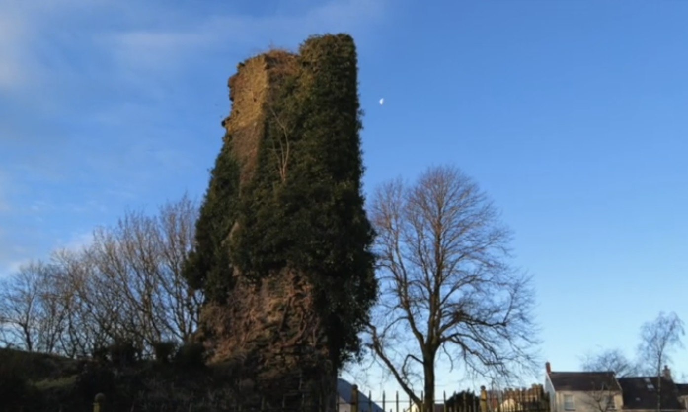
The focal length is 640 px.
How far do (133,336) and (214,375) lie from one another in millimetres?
9909

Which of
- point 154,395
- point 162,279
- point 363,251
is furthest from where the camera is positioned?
point 162,279

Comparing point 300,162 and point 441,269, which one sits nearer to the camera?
point 300,162

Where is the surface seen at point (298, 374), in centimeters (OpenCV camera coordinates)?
(-92, 342, 1300)

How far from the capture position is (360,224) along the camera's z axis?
1430 centimetres

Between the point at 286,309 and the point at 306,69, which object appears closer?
the point at 286,309

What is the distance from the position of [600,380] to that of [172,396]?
38784 millimetres

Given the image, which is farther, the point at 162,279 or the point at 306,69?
the point at 162,279

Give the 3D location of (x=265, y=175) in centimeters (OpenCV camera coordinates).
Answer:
(-189, -73, 1534)

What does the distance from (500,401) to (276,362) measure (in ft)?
33.3

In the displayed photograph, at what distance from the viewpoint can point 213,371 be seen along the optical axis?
42.4ft

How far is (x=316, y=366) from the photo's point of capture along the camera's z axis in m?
13.2

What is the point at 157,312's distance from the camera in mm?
23547

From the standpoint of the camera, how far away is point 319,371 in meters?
13.2

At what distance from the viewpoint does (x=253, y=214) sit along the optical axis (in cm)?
1481

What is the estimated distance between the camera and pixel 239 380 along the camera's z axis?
12.9 meters

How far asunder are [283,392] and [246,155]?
637 cm

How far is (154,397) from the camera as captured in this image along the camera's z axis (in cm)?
1146

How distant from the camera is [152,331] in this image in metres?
23.1

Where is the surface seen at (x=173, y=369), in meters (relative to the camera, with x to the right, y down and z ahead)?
(-3.37, 3.25, 12.67)

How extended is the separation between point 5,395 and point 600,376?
4202 cm

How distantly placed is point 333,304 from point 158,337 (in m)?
11.7

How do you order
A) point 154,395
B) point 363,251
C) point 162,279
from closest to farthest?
point 154,395, point 363,251, point 162,279
